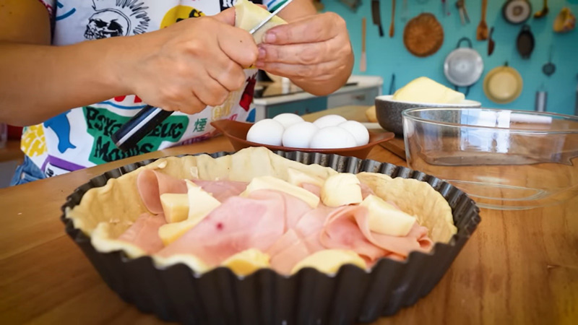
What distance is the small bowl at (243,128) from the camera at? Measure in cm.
77.4 cm
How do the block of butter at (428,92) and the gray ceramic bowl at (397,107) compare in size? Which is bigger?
the gray ceramic bowl
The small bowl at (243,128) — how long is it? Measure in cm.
24.7 cm
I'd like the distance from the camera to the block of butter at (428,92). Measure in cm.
87.7 cm
